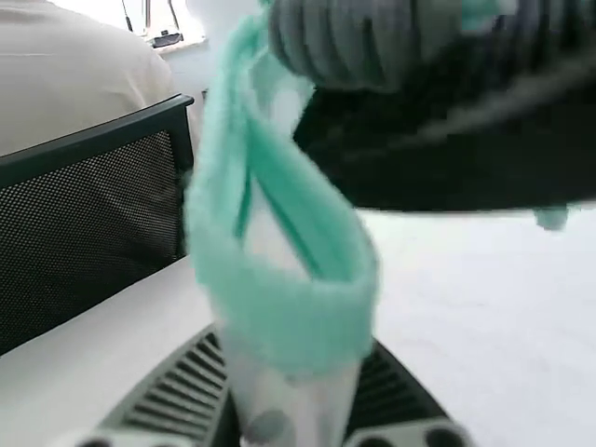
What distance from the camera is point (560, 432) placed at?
0.218 metres

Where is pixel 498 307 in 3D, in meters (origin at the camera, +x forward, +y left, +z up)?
(0.308, -0.145, -0.060)

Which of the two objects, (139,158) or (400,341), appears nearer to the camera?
(400,341)

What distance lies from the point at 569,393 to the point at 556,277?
0.107m

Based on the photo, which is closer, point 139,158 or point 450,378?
point 450,378

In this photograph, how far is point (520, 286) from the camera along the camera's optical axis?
320 millimetres

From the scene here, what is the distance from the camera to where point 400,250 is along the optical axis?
1.342 feet

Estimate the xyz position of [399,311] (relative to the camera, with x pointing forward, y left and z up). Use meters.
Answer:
(0.336, -0.080, -0.068)

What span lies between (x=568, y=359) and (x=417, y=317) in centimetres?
10.1

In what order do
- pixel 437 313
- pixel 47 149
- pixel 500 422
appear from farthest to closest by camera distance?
pixel 47 149 > pixel 437 313 > pixel 500 422

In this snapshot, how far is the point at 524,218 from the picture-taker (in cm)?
39.4

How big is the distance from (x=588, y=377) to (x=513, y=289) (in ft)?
0.291

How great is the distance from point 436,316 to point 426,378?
5.9cm

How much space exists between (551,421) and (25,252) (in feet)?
1.779

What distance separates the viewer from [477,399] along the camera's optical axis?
0.250 m

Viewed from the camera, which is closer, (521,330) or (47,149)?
(521,330)

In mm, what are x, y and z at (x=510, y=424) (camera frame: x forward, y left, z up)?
(231, -116, -109)

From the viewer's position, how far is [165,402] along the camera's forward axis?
0.085 meters

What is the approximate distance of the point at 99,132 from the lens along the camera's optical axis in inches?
19.44

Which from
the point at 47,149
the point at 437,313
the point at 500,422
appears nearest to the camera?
the point at 500,422

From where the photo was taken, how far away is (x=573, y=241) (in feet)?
1.129

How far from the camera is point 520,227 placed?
0.384 metres

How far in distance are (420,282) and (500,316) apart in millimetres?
72
